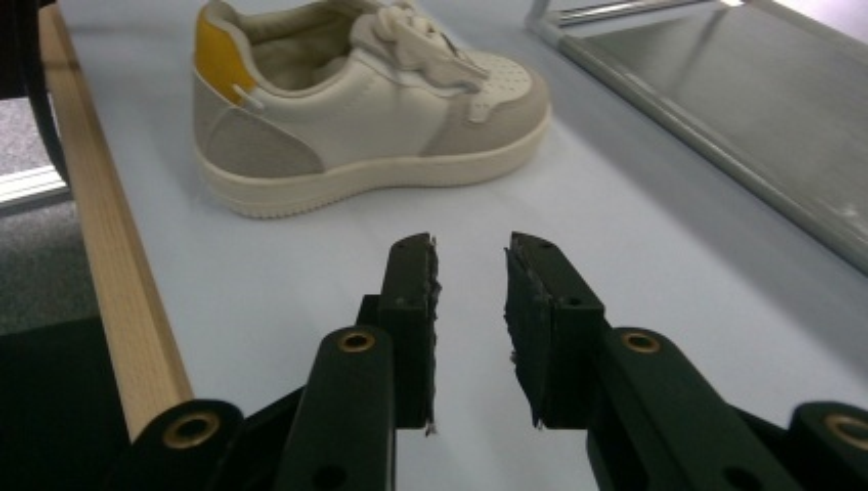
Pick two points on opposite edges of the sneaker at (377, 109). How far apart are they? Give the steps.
Real size ≈ 14.9 cm
Edge pixels: (195, 109), (549, 109)
Apparent size = 549 − 195 = 354 px
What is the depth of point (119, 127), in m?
0.211
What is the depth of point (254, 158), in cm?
16.0
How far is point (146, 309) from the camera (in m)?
0.158
